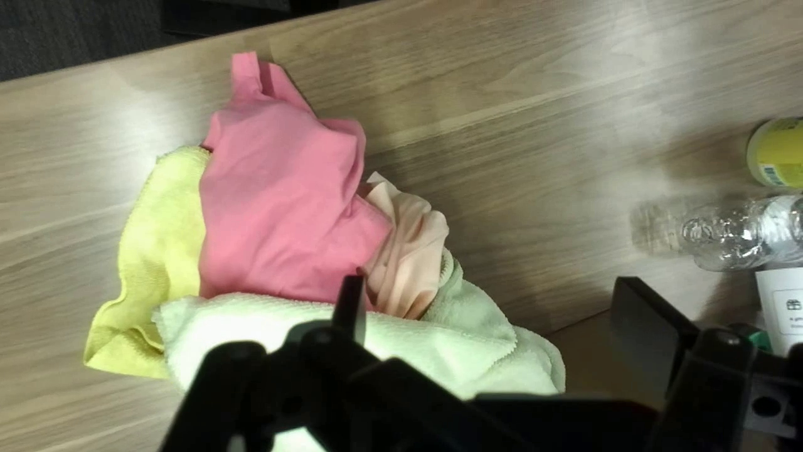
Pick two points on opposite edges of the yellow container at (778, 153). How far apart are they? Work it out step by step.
Actual size ~ 6.6 cm
Edges: (774, 119), (774, 187)
Size in pixels = 187 - 119 = 68 px
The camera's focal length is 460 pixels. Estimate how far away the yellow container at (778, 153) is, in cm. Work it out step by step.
Distance = focal length * actual size / size in pixels = 460 * 6.6 / 68 = 44.6 cm
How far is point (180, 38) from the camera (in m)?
1.033
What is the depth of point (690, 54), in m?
0.439
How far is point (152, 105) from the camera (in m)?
0.362
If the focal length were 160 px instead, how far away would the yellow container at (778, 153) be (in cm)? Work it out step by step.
Distance = focal length * actual size / size in pixels = 160 * 6.6 / 68 = 15.5 cm
